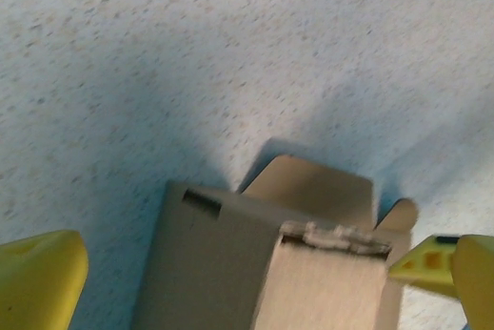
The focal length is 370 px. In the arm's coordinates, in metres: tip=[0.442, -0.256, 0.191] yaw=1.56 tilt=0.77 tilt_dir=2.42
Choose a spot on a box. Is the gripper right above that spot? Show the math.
Box: at (267, 265)
Where the gripper would land: (126, 188)
Gap right in the picture ~ 0.013 m
Gap up in the picture ~ -0.010 m
Picture right, in the arm's axes = (cos(yaw), sin(yaw)) = (cos(1.56), sin(1.56)) = (0.011, 1.000)
Picture up, in the arm's axes = (-sin(yaw), cos(yaw)) = (-1.000, 0.011)
Move = gap right * picture right + gap up * picture up = 0.013 * (0.011, 1.000) + (-0.010) * (-1.000, 0.011) = (0.010, 0.013) m
Goal = tip + move = (0.442, -0.256) + (0.010, 0.013) = (0.452, -0.243) m
Distance to move = sqrt(0.010**2 + 0.013**2) = 0.016 m
Lined up (within 0.02 m)? 0.016 < 0.02, so yes
